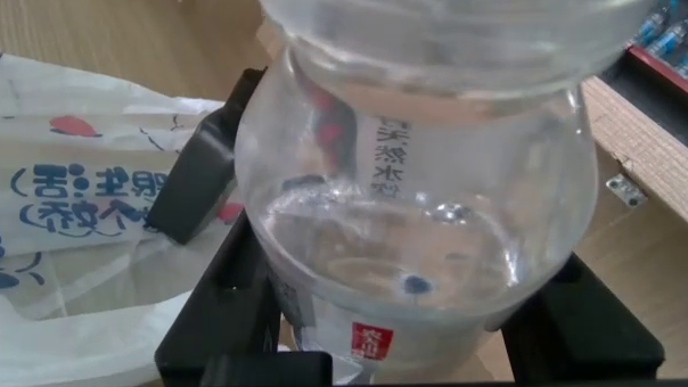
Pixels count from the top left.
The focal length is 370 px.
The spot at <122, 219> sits 264mm from the camera.
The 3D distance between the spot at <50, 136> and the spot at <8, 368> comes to 180mm.
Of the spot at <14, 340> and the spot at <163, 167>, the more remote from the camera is the spot at <163, 167>.
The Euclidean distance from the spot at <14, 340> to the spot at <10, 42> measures 325mm.
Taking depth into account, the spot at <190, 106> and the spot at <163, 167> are 64mm apart.
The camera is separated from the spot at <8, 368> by 116mm.
